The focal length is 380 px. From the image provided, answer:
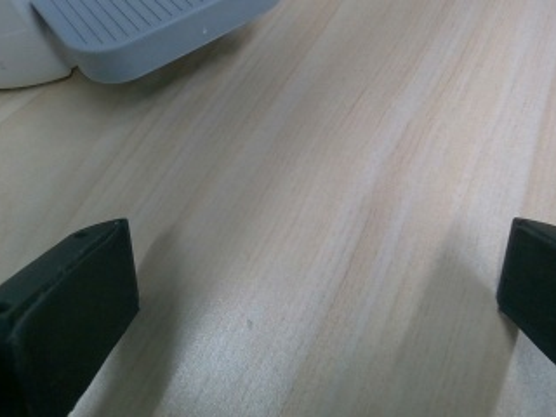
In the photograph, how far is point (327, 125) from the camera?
124 mm

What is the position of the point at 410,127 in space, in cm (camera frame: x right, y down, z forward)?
(4.4, -2.7, 12.4)

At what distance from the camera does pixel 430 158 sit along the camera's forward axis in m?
0.118

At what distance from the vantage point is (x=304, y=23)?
14.7 cm

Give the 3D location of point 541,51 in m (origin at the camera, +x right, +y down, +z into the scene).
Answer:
(0.100, -0.059, 0.141)

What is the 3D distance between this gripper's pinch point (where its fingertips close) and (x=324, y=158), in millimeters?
24

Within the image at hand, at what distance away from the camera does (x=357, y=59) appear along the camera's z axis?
138 millimetres

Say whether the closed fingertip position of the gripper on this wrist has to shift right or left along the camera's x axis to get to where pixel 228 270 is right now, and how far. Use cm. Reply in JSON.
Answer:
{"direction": "left", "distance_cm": 2.3}

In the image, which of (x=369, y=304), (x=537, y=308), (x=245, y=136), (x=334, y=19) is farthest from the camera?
(x=334, y=19)

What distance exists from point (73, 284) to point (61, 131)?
78 mm

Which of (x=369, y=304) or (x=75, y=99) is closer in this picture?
(x=369, y=304)

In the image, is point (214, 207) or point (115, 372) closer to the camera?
point (115, 372)

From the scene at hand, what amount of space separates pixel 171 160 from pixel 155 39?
0.116 ft

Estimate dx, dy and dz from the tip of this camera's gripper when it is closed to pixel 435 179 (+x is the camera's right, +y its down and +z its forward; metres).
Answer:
(0.038, -0.016, 0.001)

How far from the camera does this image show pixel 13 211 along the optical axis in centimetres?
11.0

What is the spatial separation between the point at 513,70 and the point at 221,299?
0.131 meters

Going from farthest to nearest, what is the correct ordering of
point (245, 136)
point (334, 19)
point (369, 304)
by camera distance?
point (334, 19), point (245, 136), point (369, 304)

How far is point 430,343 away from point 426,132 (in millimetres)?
66

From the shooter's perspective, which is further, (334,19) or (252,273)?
(334,19)

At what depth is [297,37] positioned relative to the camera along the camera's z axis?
14.4cm

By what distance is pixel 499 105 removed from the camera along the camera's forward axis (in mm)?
129

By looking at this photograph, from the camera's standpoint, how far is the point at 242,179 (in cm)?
11.5

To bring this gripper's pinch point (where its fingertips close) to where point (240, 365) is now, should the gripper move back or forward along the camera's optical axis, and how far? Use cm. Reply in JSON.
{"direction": "back", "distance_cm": 2.3}

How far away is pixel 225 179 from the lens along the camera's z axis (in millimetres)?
115

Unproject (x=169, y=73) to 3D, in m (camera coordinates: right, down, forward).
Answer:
(-0.039, -0.048, 0.135)

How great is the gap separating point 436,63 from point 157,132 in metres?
0.103

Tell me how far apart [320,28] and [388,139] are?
5.7cm
